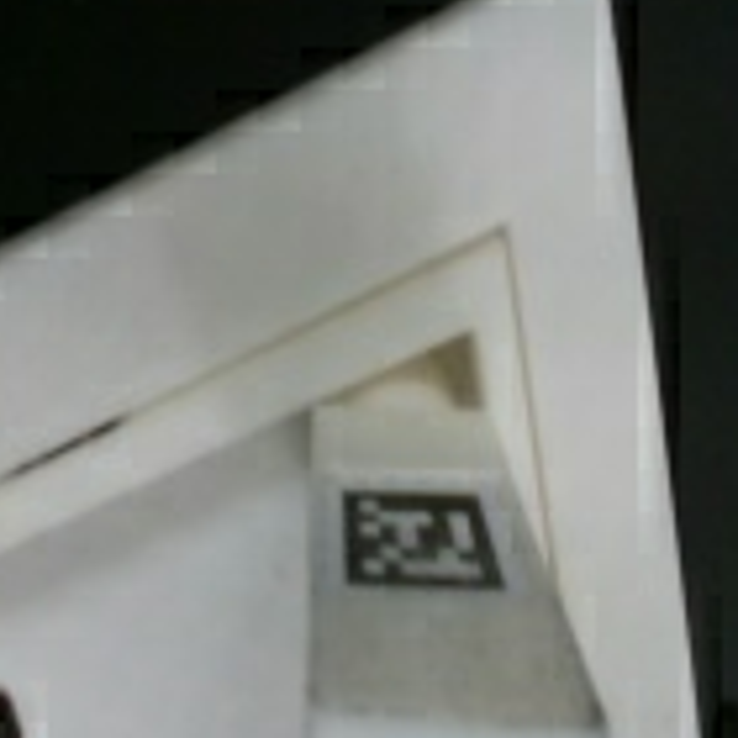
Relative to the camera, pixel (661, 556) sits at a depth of 0.142m.
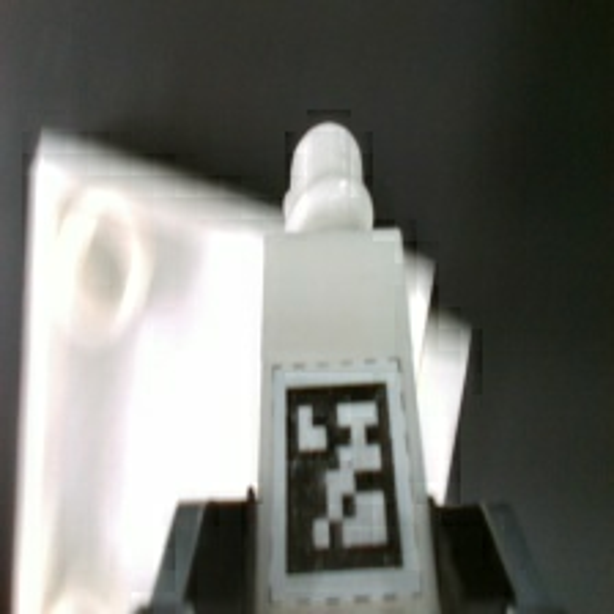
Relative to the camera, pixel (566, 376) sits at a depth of 0.229m.
